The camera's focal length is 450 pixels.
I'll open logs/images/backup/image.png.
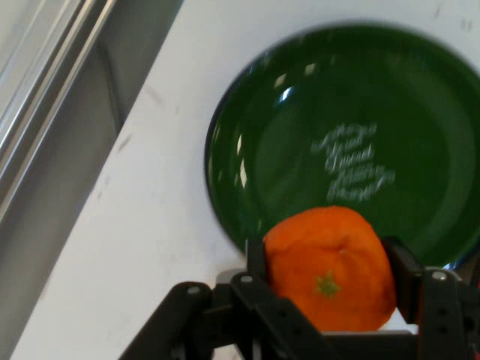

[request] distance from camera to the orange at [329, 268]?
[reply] The orange at [329, 268] lies at roughly 16.1 cm from the camera.
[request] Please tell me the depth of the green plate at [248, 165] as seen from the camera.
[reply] The range from the camera to the green plate at [248, 165] is 38.9 cm.
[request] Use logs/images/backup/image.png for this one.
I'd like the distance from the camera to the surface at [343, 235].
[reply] Measured from the camera, the surface at [343, 235] is 16.8 cm away.
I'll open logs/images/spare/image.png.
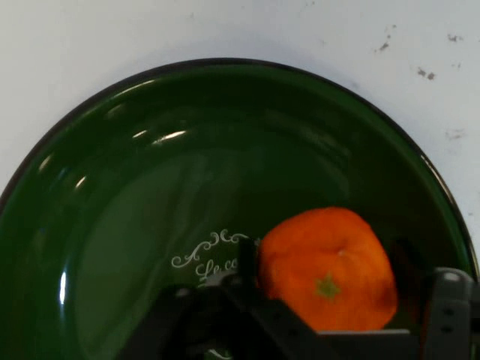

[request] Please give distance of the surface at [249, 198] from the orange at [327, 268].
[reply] The surface at [249, 198] and the orange at [327, 268] sit about 6.9 cm from each other.
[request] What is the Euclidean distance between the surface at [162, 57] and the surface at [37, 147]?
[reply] Between the surface at [162, 57] and the surface at [37, 147], the distance is 8.4 cm.
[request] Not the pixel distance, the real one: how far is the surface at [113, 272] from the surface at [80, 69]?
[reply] distance from the surface at [113, 272] to the surface at [80, 69] is roughly 11.7 cm
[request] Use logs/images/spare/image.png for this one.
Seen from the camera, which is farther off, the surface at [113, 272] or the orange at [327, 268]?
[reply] Comparing the surface at [113, 272] with the orange at [327, 268], the object at greater depth is the surface at [113, 272].
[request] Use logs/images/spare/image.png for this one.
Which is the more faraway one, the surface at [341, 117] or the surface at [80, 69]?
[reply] For the surface at [341, 117] versus the surface at [80, 69], the deeper object is the surface at [80, 69].
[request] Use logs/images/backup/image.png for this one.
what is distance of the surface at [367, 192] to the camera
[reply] The camera sees the surface at [367, 192] at a depth of 36.1 cm.
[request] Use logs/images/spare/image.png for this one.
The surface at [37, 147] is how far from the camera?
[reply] From where the picture was taken, the surface at [37, 147] is about 22.2 cm away.
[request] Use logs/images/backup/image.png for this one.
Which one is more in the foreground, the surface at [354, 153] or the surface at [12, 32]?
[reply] Between the surface at [354, 153] and the surface at [12, 32], the one more in the foreground is the surface at [354, 153].
